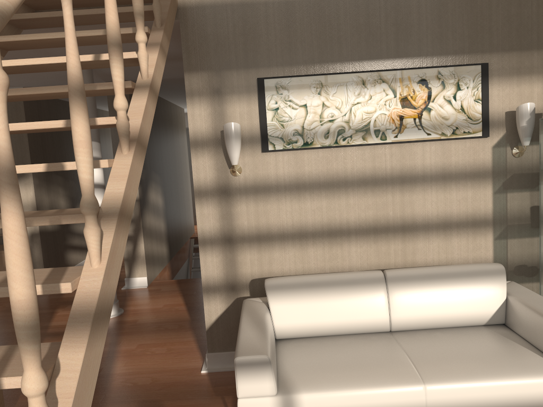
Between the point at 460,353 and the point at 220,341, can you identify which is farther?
the point at 220,341

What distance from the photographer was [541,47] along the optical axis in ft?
10.2

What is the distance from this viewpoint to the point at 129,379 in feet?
10.7

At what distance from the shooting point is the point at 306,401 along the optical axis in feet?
7.22

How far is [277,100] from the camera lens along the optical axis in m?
3.12

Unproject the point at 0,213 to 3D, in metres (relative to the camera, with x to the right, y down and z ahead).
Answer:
(-0.98, 0.04, 1.70)

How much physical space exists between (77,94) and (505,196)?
287cm

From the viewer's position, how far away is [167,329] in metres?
4.15

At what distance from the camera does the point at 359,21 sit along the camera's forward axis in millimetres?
3083

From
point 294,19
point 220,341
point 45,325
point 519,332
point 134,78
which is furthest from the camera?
point 134,78

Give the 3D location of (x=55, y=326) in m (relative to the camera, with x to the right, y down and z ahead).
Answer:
(-2.03, 1.16, 4.43)

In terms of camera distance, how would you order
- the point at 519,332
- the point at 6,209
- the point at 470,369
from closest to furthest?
the point at 6,209, the point at 470,369, the point at 519,332

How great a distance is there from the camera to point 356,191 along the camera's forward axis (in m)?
3.21

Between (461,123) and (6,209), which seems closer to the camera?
(6,209)

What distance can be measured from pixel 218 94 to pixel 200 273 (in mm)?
6902

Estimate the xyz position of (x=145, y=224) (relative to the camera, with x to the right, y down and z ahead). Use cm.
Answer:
(-152, 26, 566)

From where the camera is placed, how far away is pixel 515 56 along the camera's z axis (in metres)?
3.12

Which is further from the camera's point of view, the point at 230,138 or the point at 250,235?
the point at 250,235

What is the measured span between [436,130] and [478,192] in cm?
52

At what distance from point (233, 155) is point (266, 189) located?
1.13 ft

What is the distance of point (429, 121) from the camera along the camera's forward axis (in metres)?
3.15

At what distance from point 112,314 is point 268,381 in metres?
2.88

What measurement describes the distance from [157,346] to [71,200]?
343cm
